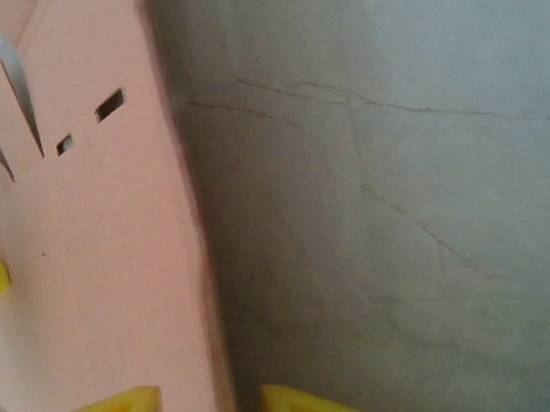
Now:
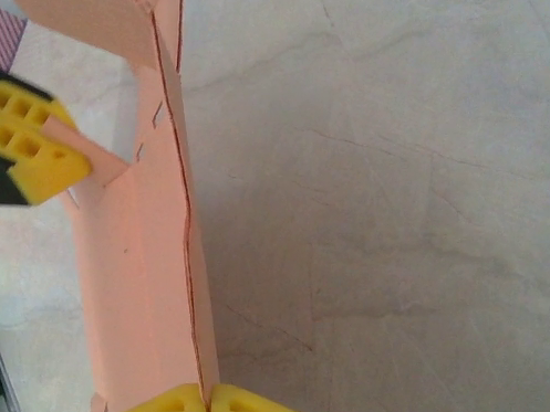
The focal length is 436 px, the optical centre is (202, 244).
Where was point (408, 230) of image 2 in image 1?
[339, 288]
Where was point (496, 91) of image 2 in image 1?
out of view
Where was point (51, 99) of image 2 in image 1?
moved
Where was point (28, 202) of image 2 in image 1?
moved
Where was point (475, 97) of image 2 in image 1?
out of view
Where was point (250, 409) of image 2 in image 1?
on the gripper
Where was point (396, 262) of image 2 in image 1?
[332, 357]
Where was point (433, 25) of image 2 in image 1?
out of view
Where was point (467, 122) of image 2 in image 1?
out of view
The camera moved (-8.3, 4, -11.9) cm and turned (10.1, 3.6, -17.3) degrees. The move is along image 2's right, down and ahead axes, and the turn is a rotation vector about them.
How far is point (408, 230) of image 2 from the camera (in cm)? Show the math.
Match in image 1: (339, 288)
Lens distortion: small
Without the rotation = (339, 288) rotated by (-10.1, -3.6, 17.3) degrees = (283, 402)
Disparity in y = 402 - 230 = 172 px
Pixels from centre = 402 - 244 = 158 px
Depth = (focal length * move down - pixels from centre * move ahead) / disparity = (436 * 4 - 158 * (-11.9)) / 172 = (1744 - (-1880.2)) / 172 = 3624.2 / 172 = 21.1 cm
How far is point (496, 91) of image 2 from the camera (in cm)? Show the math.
Match in image 1: out of view, so can't triangulate
Depth: about 19.3 cm
